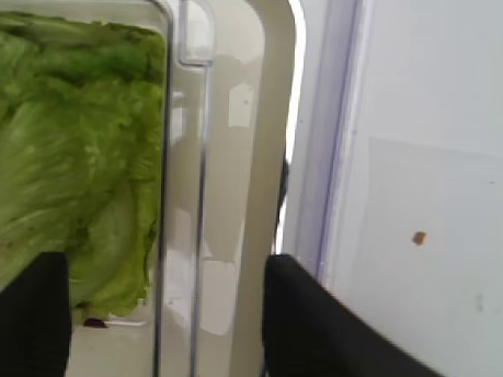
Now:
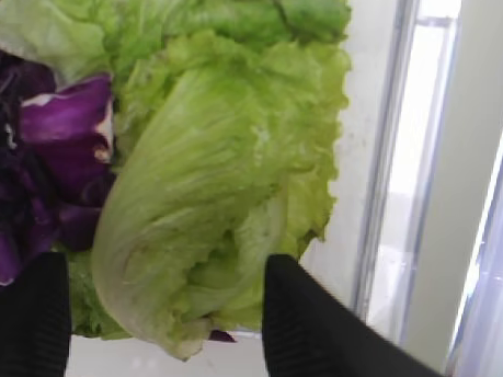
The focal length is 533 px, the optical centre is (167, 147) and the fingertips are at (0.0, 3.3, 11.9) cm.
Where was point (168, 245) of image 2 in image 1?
[28, 241]
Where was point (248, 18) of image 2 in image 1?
[78, 62]
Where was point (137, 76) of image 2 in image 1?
out of view
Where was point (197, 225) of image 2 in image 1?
[50, 224]
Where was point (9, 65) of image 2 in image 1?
out of view
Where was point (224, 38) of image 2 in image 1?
[52, 78]
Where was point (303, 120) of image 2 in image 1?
[124, 139]
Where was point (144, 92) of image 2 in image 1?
out of view
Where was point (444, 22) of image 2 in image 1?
[203, 63]
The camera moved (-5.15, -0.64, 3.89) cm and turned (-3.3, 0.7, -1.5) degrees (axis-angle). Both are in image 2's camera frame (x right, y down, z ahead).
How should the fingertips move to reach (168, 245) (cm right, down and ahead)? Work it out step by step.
Same point in image 1: (28, 241)
Lens distortion: small
Corrected for the turn = (28, 241) rotated by (3.3, -0.7, 1.5) degrees = (20, 206)
Parallax in x = 20 - 168 = -148 px
Pixels from centre = 20 - 167 = -147 px
Depth = (focal length × move right - pixels from centre × move ahead) / parallax = (533 × (-5.15) - (-147) × 3.89) / (-148) = (-2744.95 - (-571.83)) / (-148) = -2173.12 / (-148) = 14.7 cm
Right of the camera = (x - centre x) × depth / focal length = (168 - 167) × 14.7 / 533 = 0.0 cm
Down from the camera = (y - centre y) × depth / focal length = (245 - 147) × 14.7 / 533 = 2.7 cm
Offset = (right, down, depth) - fingertips = (0.0, 2.7, 14.7) - (0.0, 3.3, 11.9) = (0.0, -0.6, 2.8) cm
Between the fingers? no
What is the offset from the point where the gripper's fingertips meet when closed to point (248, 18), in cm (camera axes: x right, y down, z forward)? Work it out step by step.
Same point in image 1: (78, 62)
Lens distortion: small
Corrected for the turn = (78, 62) rotated by (3.3, -0.7, 1.5) degrees = (73, 28)
Parallax in x = 73 - 248 = -175 px
Pixels from centre = 73 - 167 = -94 px
Depth = (focal length × move right - pixels from centre × move ahead) / parallax = (533 × (-5.15) - (-94) × 3.89) / (-175) = (-2744.95 - (-365.66)) / (-175) = -2379.29 / (-175) = 13.6 cm
Right of the camera = (x - centre x) × depth / focal length = (248 - 167) × 13.6 / 533 = 2.1 cm
Down from the camera = (y - centre y) × depth / focal length = (18 - 147) × 13.6 / 533 = -3.3 cm
Offset = (right, down, depth) - fingertips = (2.1, -3.3, 13.6) - (0.0, 3.3, 11.9) = (2.1, -6.6, 1.7) cm
Between the fingers? no
